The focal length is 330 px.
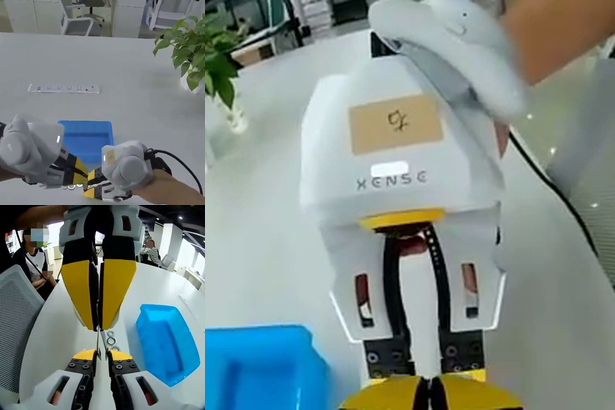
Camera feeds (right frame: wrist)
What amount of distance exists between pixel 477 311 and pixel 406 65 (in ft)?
0.37

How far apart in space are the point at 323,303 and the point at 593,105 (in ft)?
1.15

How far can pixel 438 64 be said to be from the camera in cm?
9.3

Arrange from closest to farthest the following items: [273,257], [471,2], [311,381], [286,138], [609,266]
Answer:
[471,2], [311,381], [609,266], [273,257], [286,138]

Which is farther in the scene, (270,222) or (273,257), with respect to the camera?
(270,222)

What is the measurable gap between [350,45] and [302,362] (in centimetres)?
131.4

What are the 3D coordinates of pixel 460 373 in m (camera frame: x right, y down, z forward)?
(0.025, 0.084, 0.148)

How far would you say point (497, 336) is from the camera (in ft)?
0.77

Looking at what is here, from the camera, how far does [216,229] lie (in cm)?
41.5

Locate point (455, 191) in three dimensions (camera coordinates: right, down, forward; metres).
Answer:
(0.012, -0.004, 0.089)

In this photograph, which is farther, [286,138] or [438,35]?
[286,138]

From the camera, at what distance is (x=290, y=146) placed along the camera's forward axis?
563 mm

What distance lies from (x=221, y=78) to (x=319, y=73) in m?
0.50

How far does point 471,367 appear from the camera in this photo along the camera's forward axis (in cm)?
14.7

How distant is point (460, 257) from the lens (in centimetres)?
15.0

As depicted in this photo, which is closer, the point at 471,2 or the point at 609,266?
the point at 471,2

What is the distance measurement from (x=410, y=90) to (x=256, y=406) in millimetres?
265

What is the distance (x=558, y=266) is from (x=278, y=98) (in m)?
0.83

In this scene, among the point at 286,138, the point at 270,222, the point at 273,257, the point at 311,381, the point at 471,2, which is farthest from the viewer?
the point at 286,138

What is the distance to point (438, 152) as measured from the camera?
87 mm

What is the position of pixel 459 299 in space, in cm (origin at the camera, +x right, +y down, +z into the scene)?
(2.3, 4.4, 15.0)

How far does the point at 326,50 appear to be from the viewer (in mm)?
1283

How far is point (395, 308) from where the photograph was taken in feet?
0.51
